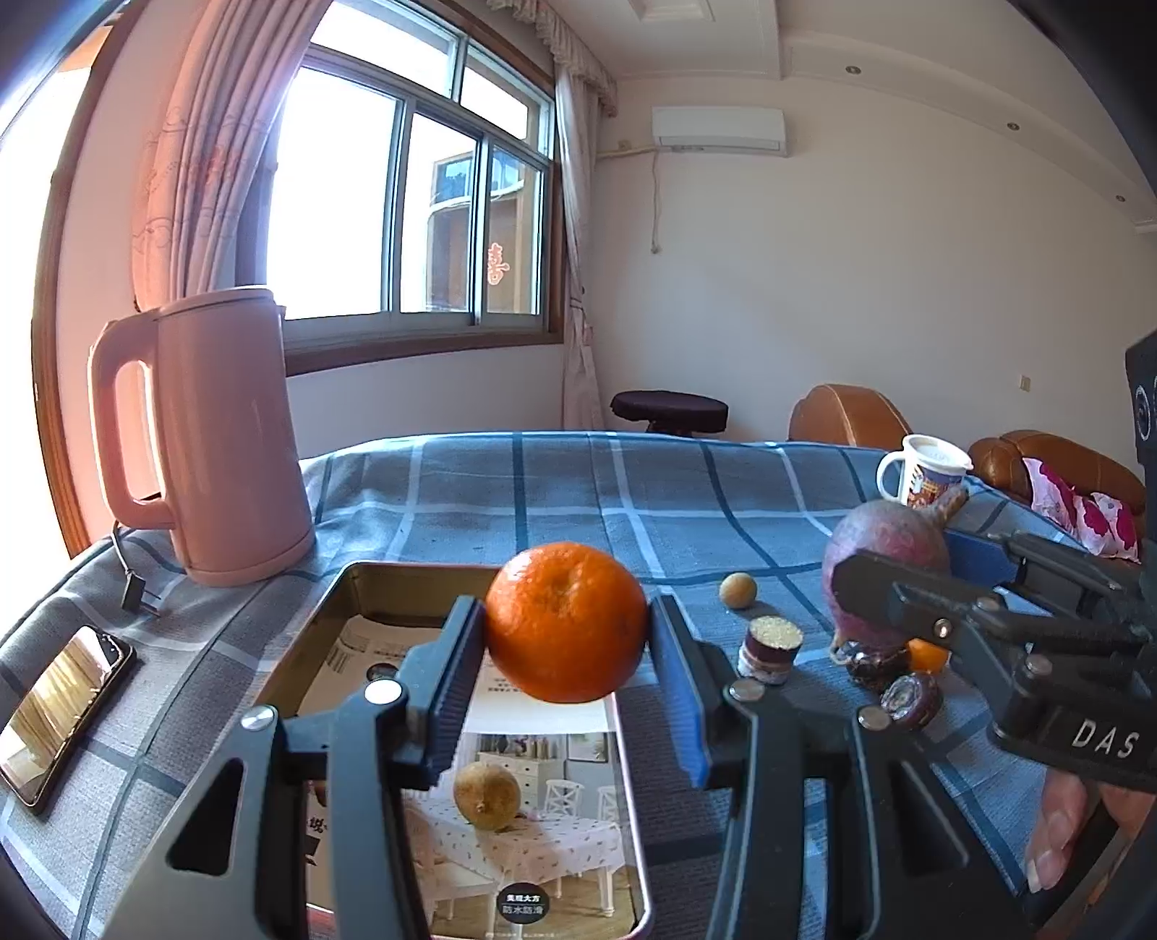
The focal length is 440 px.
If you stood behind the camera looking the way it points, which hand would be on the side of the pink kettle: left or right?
left
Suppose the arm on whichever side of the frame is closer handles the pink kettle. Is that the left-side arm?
yes
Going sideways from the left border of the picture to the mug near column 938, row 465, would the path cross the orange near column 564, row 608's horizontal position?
yes
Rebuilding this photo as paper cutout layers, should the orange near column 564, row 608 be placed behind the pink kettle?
no
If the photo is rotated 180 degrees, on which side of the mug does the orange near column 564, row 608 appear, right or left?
right
